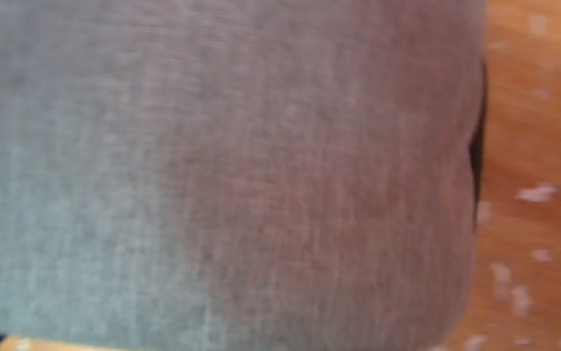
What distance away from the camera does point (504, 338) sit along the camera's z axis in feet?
0.30

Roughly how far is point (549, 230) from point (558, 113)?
41 millimetres

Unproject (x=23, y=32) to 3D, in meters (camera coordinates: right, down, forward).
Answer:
(-0.056, -0.029, 0.066)

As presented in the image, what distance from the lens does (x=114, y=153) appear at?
2.50 inches

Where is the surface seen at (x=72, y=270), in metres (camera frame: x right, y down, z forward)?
(-0.046, 0.020, 0.064)

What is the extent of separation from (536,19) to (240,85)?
0.384 feet

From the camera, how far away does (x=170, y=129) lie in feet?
0.21

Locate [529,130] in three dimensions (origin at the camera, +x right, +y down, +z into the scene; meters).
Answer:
(0.092, -0.015, 0.096)

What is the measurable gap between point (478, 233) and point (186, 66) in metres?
0.11

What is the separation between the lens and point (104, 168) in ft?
0.21

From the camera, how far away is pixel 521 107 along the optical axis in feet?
0.32

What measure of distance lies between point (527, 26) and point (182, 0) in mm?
121

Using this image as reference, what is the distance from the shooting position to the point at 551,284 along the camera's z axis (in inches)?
3.58

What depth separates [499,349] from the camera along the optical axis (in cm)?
9.1

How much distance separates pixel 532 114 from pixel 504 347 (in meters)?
0.08

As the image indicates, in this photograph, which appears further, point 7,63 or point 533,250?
point 533,250

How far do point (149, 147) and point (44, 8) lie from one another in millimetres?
38

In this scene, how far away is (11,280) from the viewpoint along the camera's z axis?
6.5 centimetres

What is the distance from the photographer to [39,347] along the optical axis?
11.3 centimetres

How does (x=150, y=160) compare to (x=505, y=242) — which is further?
(x=505, y=242)
